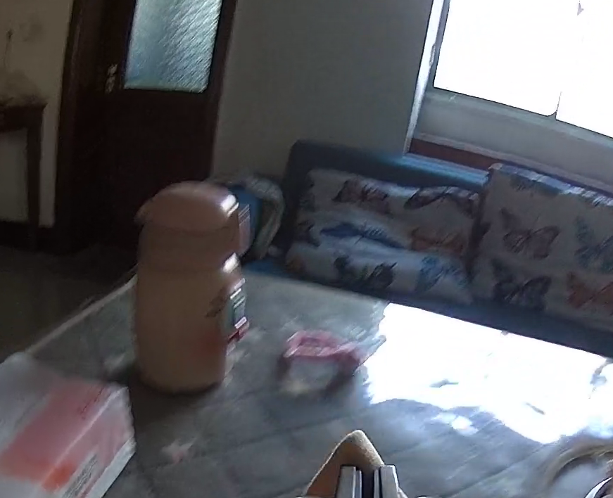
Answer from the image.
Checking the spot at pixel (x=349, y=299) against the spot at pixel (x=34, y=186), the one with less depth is the spot at pixel (x=349, y=299).
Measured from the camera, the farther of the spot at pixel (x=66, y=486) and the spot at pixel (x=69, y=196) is the spot at pixel (x=69, y=196).
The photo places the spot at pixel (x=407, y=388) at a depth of 0.45 m.
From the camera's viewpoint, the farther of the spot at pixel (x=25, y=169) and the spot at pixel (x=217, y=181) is the spot at pixel (x=25, y=169).
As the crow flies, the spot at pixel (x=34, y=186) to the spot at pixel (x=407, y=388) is 2.53 m.
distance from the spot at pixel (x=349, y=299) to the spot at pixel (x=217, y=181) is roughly 1.19 m
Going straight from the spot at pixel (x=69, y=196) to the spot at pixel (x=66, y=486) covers 2.51 m.
